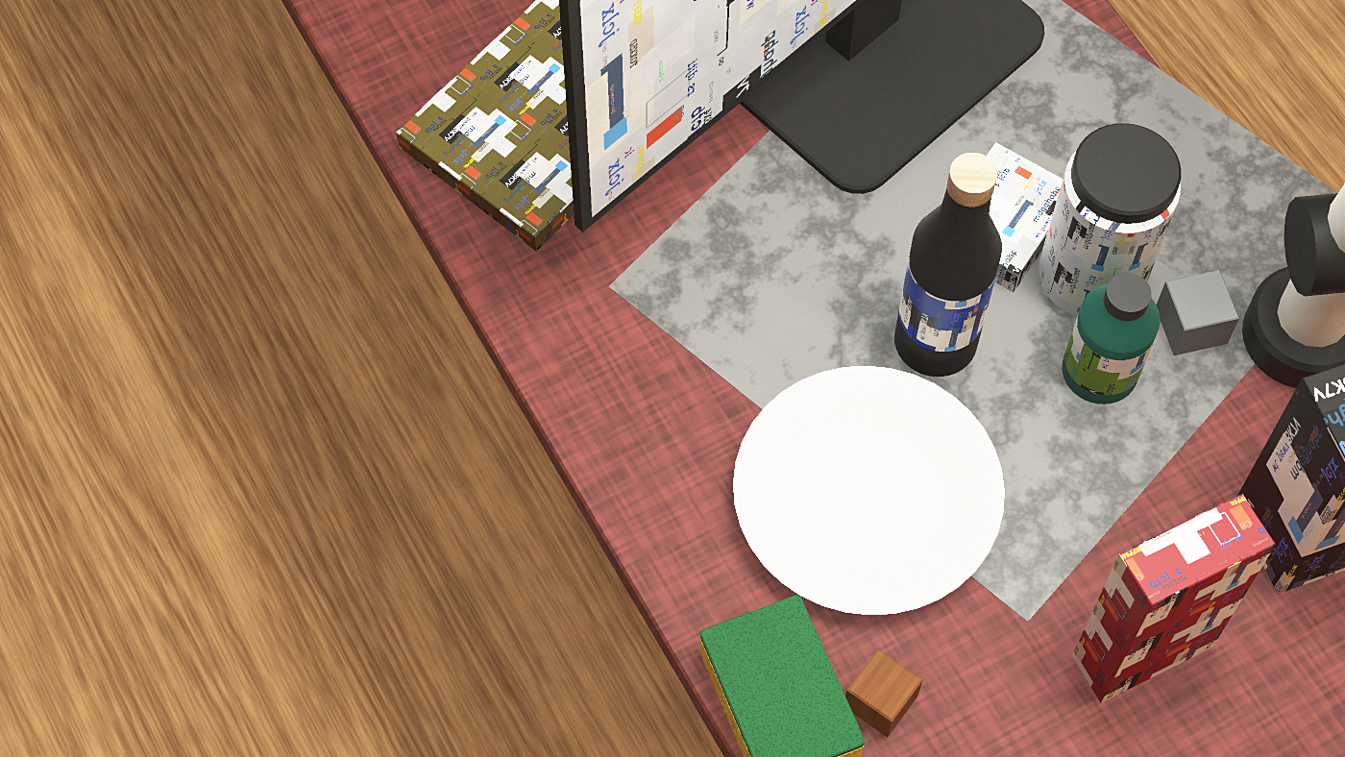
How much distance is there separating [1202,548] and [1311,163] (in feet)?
4.05

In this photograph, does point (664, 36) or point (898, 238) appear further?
point (898, 238)

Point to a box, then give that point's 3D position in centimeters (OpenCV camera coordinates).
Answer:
(1171, 597), at (29.9, 13.1, 141.2)

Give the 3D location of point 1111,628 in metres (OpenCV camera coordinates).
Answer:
(0.278, 0.159, 1.492)

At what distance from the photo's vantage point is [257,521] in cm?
236.5

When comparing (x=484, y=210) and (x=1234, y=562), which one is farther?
(x=484, y=210)

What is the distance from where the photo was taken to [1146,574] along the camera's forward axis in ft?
4.64

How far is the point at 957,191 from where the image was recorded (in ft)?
4.87

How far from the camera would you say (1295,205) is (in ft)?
5.14

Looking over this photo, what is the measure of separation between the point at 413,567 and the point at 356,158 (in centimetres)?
48.2

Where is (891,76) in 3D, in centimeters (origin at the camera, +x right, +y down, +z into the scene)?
(16.5, -22.9, 178.0)

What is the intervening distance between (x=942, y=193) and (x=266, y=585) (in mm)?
910

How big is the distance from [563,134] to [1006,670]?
51.1 centimetres

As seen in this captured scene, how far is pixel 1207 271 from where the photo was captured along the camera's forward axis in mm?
1718

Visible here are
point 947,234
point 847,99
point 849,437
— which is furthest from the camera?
point 847,99

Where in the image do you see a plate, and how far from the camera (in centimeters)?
(868, 490), 163.7 centimeters

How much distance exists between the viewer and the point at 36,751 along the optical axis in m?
2.26

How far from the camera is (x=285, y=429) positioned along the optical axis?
241.0cm

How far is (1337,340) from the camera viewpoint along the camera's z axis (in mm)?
1651
